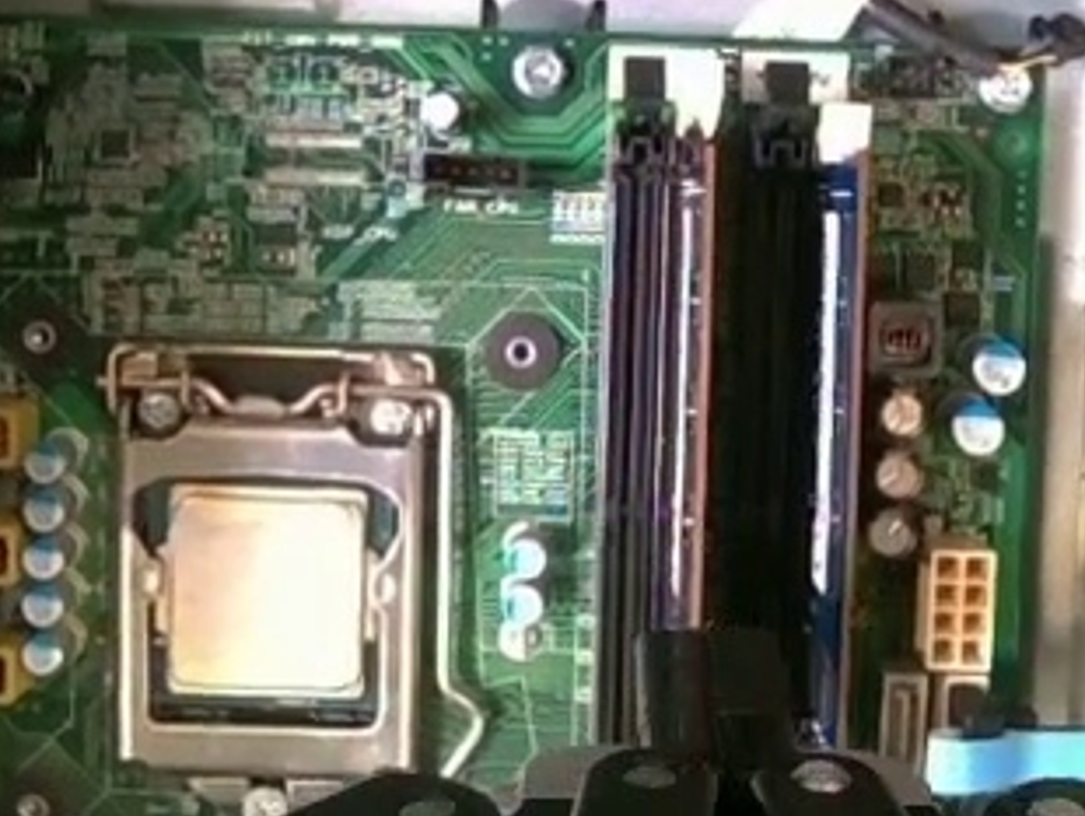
The span of the CPU socket along its longest direction is 66 mm.
The estimated width of the CPU socket is 47 mm.
